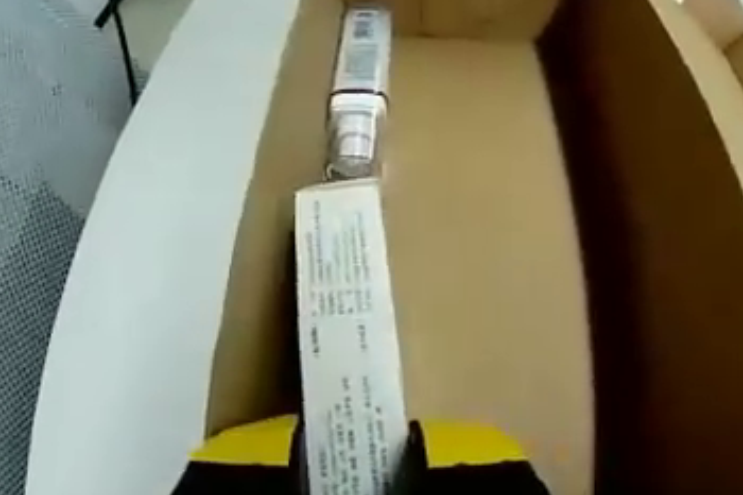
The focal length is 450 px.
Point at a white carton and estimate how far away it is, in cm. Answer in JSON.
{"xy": [344, 300], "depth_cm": 12.2}
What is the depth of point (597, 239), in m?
0.19
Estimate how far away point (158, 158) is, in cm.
24.1
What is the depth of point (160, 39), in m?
1.56
